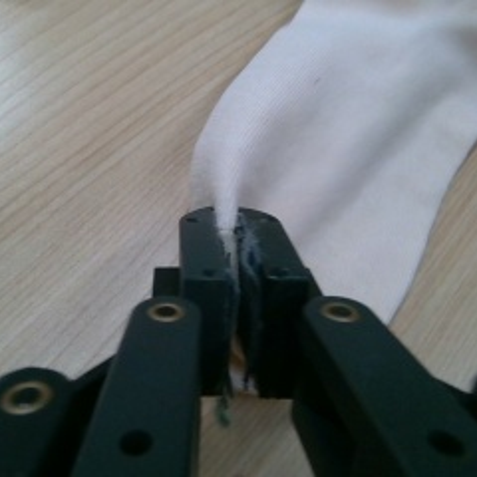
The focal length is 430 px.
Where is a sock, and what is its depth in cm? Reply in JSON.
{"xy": [350, 118], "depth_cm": 13.4}
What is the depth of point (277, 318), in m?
0.077
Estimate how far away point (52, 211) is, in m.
0.128
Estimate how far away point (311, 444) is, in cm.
7.2
